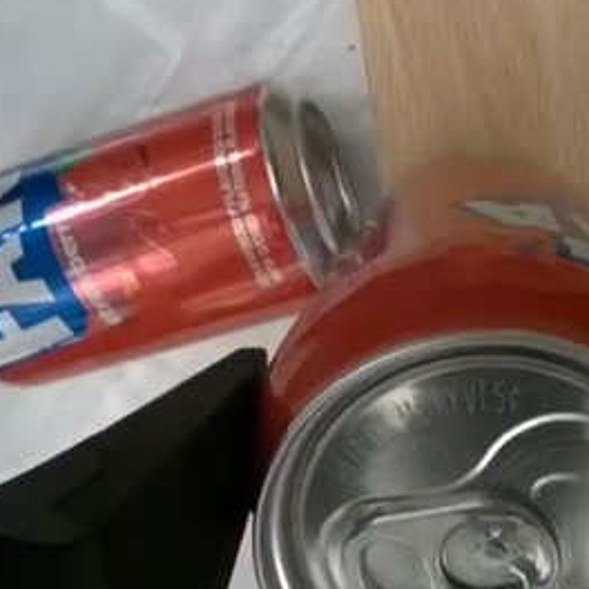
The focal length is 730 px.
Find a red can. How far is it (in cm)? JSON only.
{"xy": [155, 237], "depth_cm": 18.1}
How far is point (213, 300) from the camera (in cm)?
18.8
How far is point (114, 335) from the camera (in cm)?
19.3
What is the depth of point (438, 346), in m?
0.077
